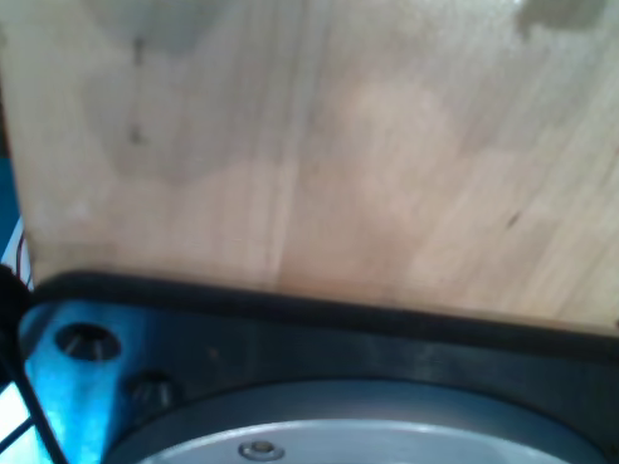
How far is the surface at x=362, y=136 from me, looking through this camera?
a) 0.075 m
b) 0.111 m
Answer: b
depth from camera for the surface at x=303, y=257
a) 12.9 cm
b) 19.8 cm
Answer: a
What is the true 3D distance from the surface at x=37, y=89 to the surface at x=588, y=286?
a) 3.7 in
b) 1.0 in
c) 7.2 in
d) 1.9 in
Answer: a
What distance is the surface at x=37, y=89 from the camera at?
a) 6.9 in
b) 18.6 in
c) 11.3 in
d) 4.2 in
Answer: d
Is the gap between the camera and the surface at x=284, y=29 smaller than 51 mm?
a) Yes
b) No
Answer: b
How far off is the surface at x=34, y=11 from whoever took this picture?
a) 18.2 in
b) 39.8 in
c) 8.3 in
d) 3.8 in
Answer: d
